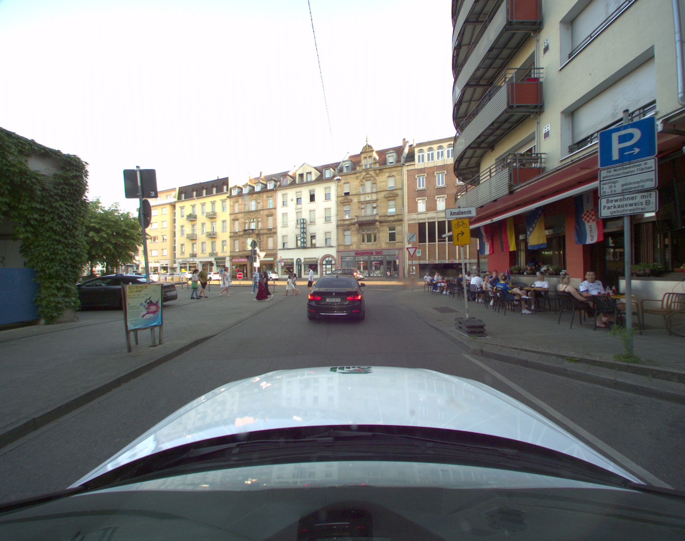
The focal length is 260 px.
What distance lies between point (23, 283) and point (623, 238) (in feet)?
52.0

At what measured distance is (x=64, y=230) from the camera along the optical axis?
749cm

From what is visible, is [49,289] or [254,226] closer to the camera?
[49,289]

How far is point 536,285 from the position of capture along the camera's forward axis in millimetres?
8839

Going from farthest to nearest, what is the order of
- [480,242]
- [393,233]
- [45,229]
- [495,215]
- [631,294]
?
[393,233] > [480,242] > [495,215] > [45,229] > [631,294]

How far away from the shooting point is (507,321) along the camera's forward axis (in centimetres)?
700

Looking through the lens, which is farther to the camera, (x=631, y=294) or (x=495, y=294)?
(x=495, y=294)

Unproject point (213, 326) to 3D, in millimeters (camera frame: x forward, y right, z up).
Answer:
(7378, -3861, -1627)

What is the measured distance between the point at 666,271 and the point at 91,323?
615 inches

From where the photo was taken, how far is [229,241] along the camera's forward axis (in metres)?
50.4

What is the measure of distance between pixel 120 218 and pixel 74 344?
21544 mm

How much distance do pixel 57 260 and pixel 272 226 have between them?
132ft

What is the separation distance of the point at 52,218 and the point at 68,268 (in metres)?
1.46

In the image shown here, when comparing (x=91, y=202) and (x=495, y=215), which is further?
(x=495, y=215)

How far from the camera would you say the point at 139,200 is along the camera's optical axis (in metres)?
5.25

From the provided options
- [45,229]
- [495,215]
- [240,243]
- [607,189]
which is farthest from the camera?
[240,243]

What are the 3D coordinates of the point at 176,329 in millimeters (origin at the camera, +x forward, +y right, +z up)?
(6947, -4640, -1617)

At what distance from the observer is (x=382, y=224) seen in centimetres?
3853

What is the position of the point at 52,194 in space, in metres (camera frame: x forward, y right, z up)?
(7.29, -8.37, 2.11)

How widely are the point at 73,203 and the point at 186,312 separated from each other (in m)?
4.77

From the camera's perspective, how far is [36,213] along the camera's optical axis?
6.96 meters

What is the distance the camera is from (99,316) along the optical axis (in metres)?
9.07

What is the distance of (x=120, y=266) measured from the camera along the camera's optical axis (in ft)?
74.4
